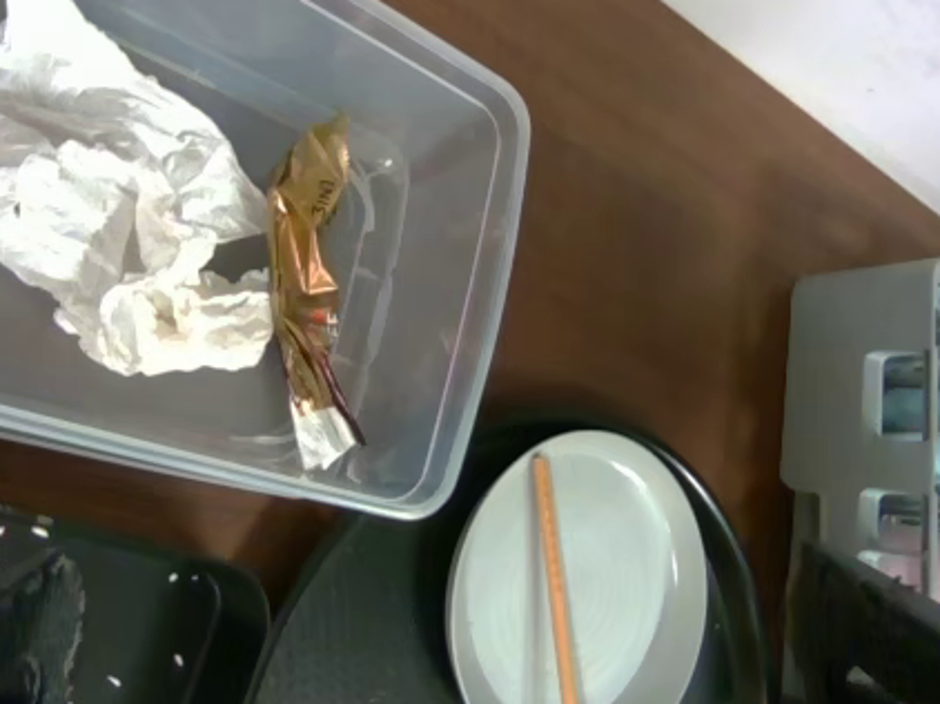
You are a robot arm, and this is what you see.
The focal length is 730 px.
**Question:** From the jaws, how far left or right is the white tissue?
**Answer:** 14.1 cm left.

**Question:** Determine how far the end effector tips are from the gold wrapper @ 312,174.
**Answer:** 26.3 cm.

**Question:** How far ahead of the fingertips is the white tissue, measured along the gripper's pointing direction?
**Answer:** 19.3 cm.

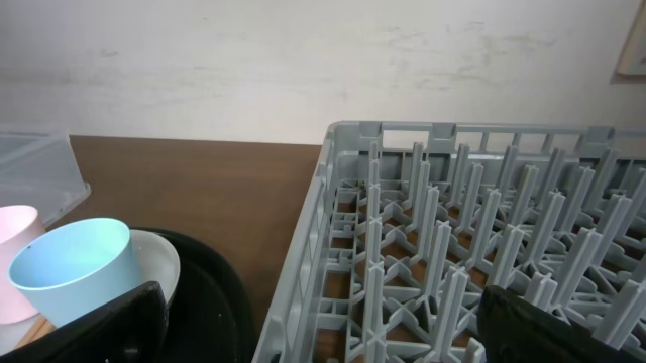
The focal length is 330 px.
**Question:** From the jaws, how far left or right is the blue cup @ 75,268?
**Answer:** 20.2 cm left.

**Question:** Determine how far the end effector tips are from the pink cup @ 21,225.
**Answer:** 32.7 cm.

**Question:** How far ahead of the fingertips is the blue cup @ 75,268, measured along the gripper's pointing direction?
**Answer:** 13.8 cm.

